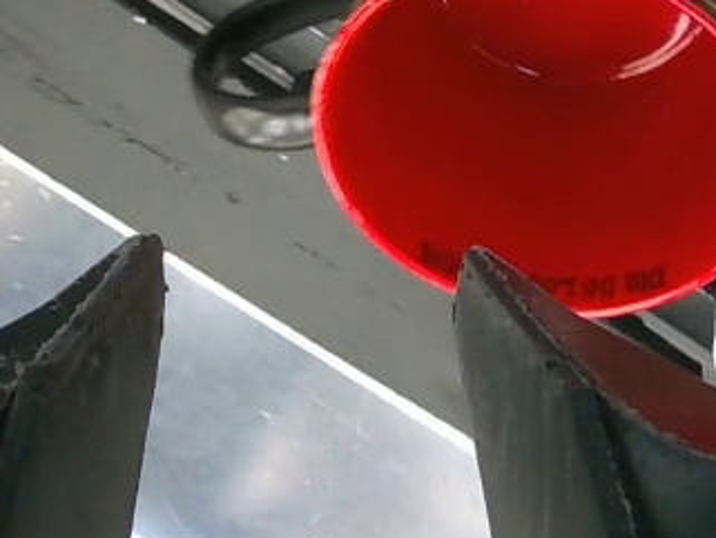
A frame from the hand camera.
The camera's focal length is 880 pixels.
[request] Would the mug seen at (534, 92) survive a crop that discards everything to the left of the gripper?
[reply] yes
[request] Facing the lens head-on, would the mug be off to your left or right?
[reply] left
